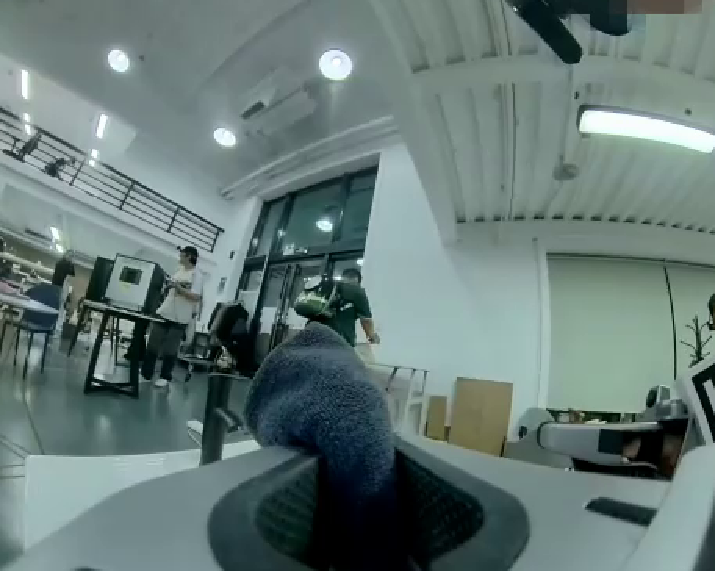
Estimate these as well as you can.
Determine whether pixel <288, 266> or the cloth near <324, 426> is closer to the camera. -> cloth near <324, 426>
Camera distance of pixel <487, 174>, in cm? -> 230.5
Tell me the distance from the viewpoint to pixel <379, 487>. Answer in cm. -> 7.2
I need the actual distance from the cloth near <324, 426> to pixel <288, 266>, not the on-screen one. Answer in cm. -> 501.5
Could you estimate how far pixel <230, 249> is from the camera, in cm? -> 551.7
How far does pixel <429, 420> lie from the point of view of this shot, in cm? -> 240.6
